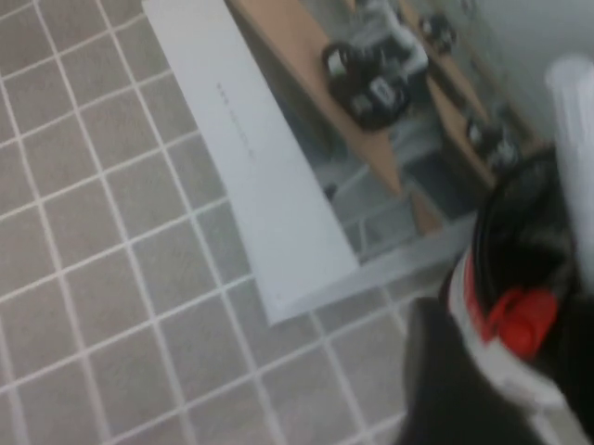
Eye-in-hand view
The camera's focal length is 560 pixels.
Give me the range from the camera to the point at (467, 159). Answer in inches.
The camera is 12.0 in from the point at (467, 159).
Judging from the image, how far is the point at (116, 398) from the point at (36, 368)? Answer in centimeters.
I'd say 4.7 cm.
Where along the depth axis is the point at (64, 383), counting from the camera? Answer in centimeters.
Somewhere near 29.7 cm.
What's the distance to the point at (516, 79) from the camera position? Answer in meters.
I'd estimate 0.316 m.
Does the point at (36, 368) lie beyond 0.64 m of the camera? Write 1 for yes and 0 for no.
0
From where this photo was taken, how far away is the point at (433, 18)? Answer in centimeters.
Depth: 33.3 cm.
